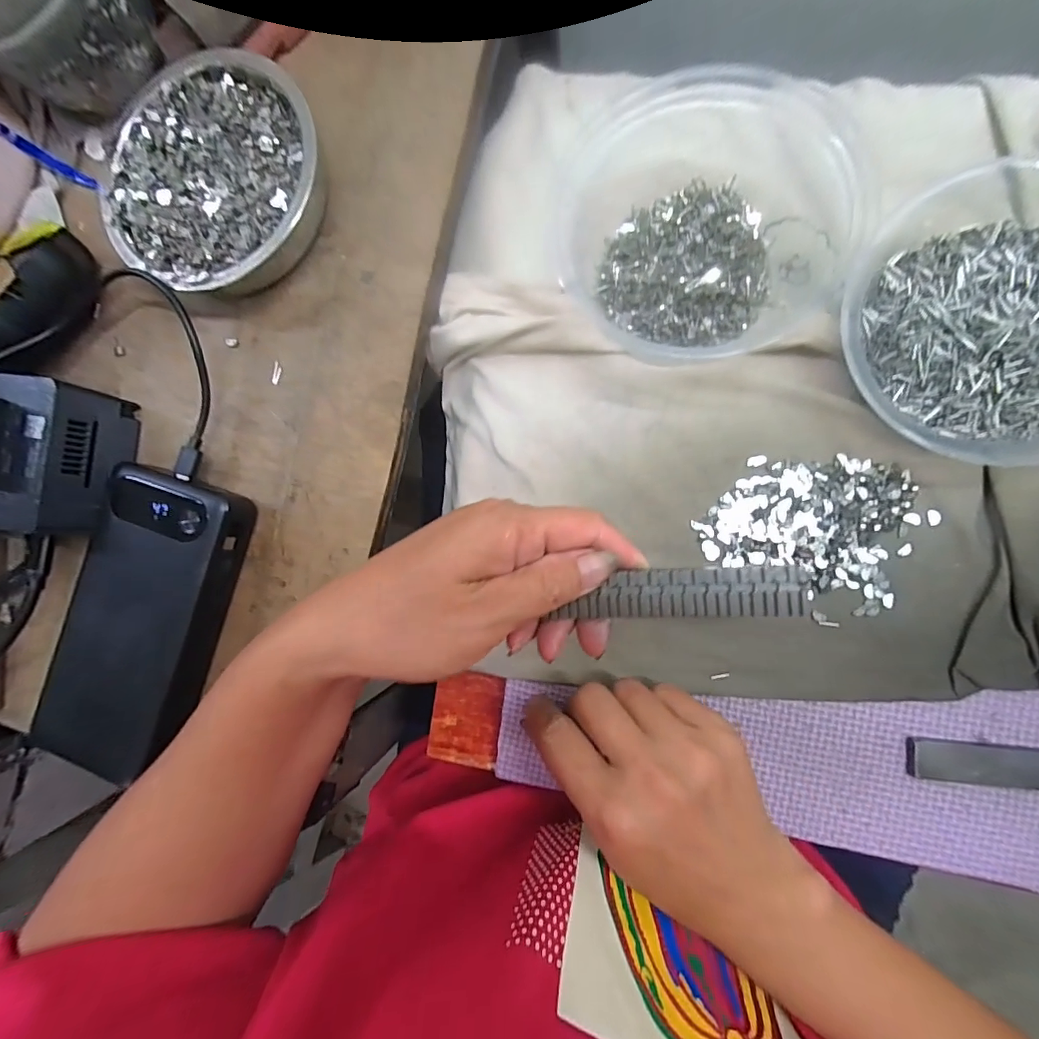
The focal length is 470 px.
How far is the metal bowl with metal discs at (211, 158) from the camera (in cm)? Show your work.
Endpoints: (217, 49), (217, 298)
Actual size ≈ 13.1 cm
Size in pixels = 298 - 49 = 249 px
Depth = focal length × actual size / size in pixels = 470 × 13.1 / 249 = 24.7 cm
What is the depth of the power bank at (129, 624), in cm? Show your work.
Endpoints: (192, 480), (96, 776)
Actual size ≈ 16.1 cm
Size in pixels = √((192 - 96)² + (776 - 480)²) = 311 px
Depth = focal length × actual size / size in pixels = 470 × 16.1 / 311 = 24.3 cm
